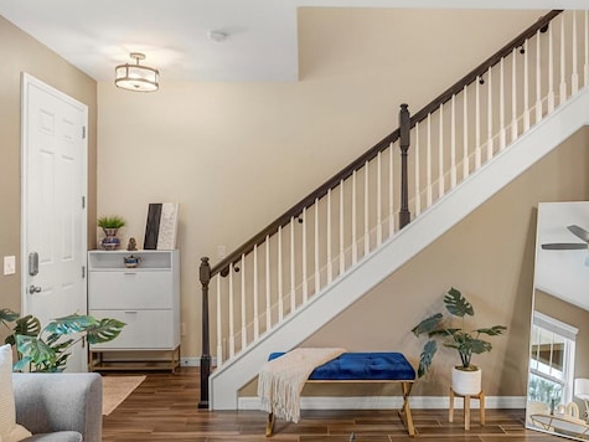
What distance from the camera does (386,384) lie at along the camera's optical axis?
3893mm

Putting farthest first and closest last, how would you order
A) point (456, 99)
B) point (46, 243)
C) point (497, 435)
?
point (456, 99), point (46, 243), point (497, 435)

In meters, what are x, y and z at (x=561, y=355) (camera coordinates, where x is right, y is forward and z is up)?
(1.87, 3.52, -0.95)

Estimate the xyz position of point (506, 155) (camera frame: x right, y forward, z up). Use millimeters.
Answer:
(1631, 3891, 500)

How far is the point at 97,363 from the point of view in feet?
16.4

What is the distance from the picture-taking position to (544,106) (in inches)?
187

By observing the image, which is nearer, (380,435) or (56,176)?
(380,435)

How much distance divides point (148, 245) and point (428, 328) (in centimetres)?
278

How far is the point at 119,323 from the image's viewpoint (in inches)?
122

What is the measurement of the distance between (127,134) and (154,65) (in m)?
0.93

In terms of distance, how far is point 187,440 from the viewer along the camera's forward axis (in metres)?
3.36

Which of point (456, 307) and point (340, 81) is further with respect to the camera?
point (340, 81)

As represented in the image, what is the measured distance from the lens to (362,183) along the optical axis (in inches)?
193

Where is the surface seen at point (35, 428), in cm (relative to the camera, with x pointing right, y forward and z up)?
(-112, 220, -90)

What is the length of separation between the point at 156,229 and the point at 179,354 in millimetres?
1290

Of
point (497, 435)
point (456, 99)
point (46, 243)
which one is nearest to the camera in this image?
point (497, 435)

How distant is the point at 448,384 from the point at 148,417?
229 centimetres

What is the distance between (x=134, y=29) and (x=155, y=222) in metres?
1.95

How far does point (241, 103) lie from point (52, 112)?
1721mm

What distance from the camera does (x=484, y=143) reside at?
186 inches

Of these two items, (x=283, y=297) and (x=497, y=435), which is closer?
(x=497, y=435)

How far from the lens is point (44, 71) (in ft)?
13.1

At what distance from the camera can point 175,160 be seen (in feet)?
16.8
